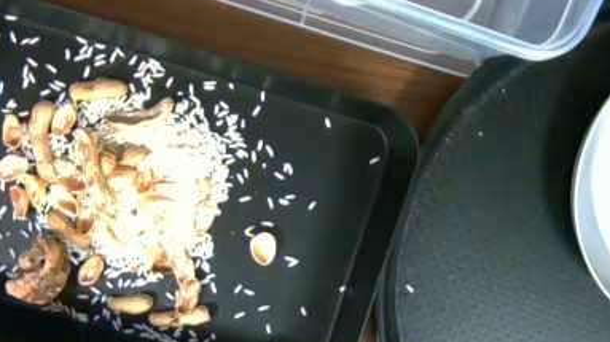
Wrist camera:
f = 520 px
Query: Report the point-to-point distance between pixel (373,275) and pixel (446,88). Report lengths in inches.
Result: 4.7 inches
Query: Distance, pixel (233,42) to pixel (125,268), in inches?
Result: 5.9 inches
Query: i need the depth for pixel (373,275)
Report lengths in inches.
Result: 11.8 inches
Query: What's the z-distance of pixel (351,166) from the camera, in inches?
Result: 12.3 inches
